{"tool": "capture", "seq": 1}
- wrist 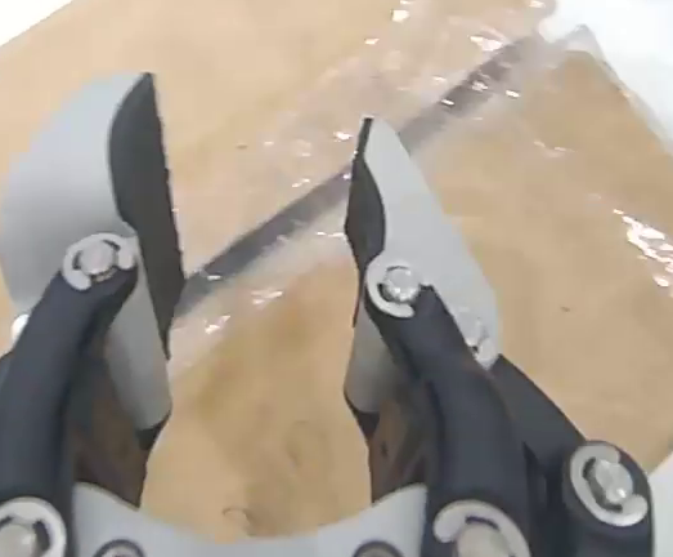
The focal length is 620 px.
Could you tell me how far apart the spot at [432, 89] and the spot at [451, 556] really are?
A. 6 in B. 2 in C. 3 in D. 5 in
A.

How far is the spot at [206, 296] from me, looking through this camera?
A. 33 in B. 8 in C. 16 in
B.

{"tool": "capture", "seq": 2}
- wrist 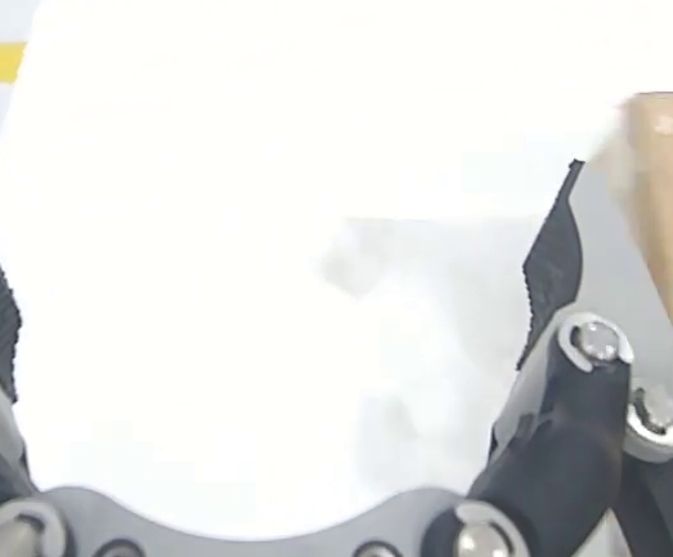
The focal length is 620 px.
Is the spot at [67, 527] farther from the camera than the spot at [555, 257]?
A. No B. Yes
A.

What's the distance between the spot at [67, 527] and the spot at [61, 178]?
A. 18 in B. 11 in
A.

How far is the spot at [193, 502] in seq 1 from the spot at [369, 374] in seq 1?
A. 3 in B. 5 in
B.

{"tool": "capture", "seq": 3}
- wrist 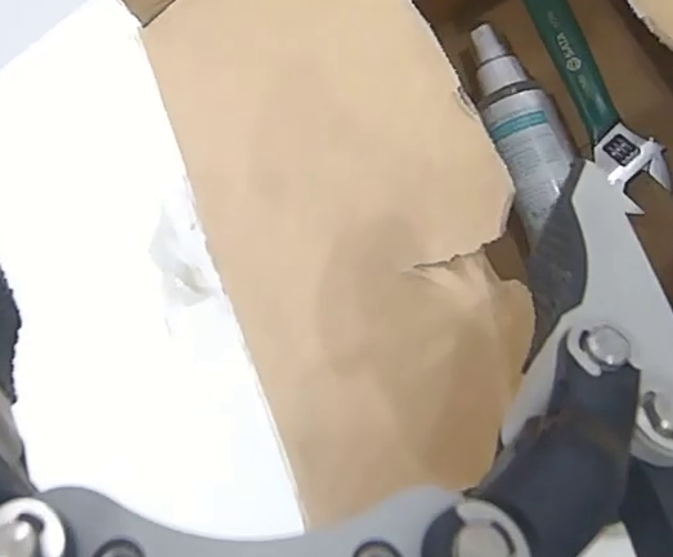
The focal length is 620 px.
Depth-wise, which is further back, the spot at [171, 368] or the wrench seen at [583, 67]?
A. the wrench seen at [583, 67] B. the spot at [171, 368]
B.

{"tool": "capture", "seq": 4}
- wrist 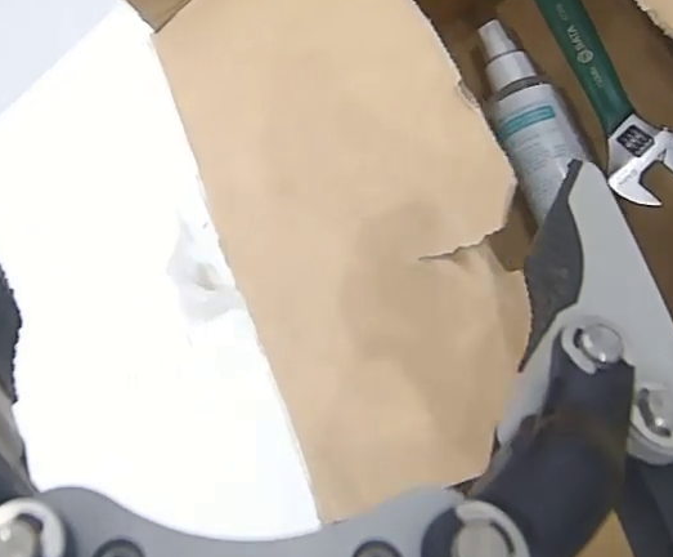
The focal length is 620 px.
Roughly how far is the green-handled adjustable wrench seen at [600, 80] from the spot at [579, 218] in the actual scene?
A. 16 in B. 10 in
B.

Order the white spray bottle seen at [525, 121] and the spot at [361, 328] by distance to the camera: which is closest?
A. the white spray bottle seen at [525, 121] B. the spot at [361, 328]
B.

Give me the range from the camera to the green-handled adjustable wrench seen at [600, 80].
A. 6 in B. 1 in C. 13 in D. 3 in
C.

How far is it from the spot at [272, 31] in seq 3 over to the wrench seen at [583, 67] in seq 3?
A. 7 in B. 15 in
A.

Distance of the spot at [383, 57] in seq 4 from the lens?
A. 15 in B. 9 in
B.

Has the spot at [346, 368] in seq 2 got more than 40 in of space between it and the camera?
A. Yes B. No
B.

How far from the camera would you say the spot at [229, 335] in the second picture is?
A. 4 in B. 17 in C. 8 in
B.

